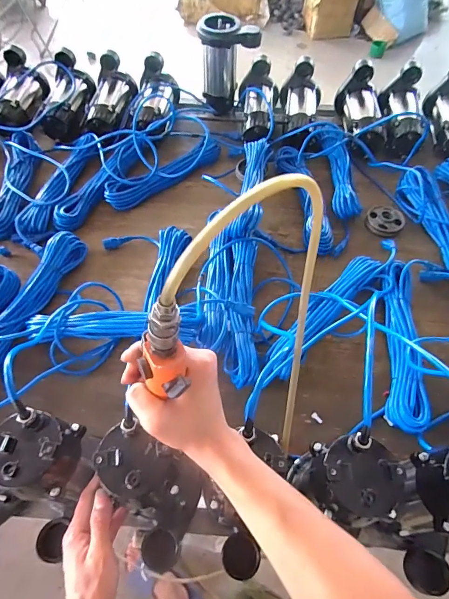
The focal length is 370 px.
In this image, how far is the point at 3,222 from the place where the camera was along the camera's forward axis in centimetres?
87.2

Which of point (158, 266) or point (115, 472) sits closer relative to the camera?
point (115, 472)

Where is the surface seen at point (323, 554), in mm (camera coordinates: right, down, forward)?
(81, 206, 298)

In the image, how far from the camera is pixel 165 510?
0.56 metres

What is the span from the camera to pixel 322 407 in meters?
0.68

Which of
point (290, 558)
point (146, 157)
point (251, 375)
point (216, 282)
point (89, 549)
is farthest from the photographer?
point (146, 157)

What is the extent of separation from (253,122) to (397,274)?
57.5 centimetres

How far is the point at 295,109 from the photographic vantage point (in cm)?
107.6

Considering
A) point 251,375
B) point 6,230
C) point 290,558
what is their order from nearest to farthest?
point 290,558
point 251,375
point 6,230

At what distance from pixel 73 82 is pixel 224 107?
46.6 centimetres

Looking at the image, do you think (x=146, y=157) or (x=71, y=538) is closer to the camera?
(x=71, y=538)

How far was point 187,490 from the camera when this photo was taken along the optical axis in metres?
0.56

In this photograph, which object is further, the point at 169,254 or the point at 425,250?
the point at 425,250

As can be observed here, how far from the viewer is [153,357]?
28.7 centimetres

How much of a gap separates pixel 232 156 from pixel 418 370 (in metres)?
0.75

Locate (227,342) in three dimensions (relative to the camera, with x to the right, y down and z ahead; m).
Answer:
(0.007, 0.082, 0.705)

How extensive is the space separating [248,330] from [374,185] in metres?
0.57

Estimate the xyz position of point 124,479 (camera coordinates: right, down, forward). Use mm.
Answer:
(-108, 194, 397)

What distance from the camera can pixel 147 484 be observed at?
0.40 meters

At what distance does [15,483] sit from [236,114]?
1129 millimetres

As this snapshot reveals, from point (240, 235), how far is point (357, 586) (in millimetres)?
619

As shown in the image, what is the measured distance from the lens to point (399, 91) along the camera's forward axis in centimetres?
110.8

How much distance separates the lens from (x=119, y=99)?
112.2cm
